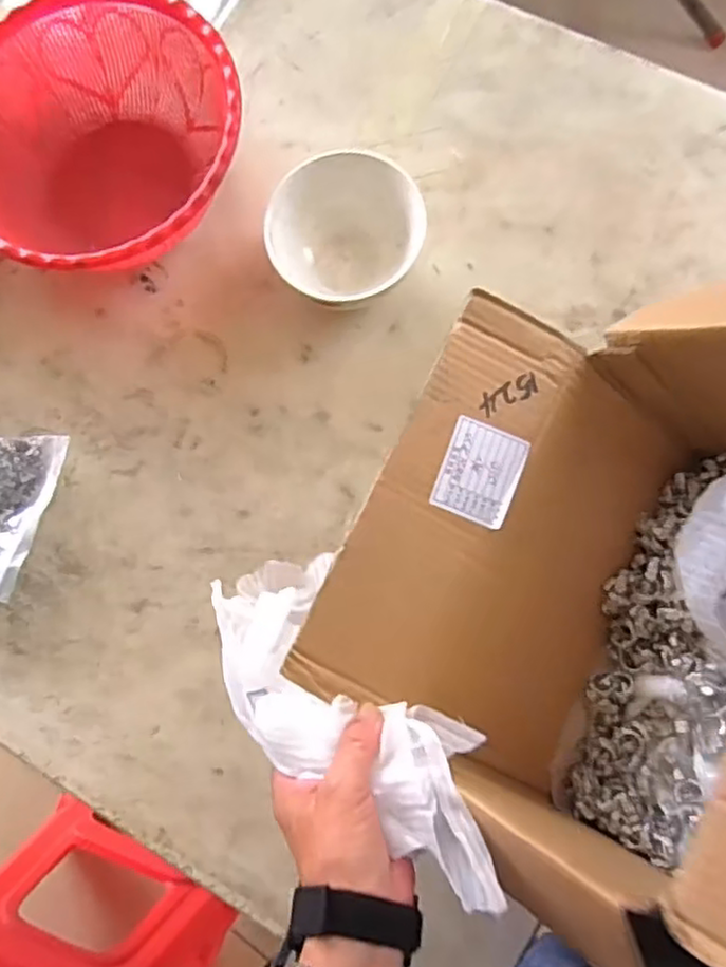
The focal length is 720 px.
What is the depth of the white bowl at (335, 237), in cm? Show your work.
Edges: (263, 227), (427, 227)
True size ≈ 13.6 cm
Size in pixels = 427 - 263 = 164 px
Depth = focal length * true size / size in pixels = 720 * 13.6 / 164 = 59.7 cm
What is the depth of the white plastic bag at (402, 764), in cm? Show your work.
Edges: (236, 582), (505, 912)
True size ≈ 25.6 cm
Size in pixels = sqrt((505 - 236)^2 + (912 - 582)^2) = 426 px
Depth = focal length * true size / size in pixels = 720 * 25.6 / 426 = 43.3 cm
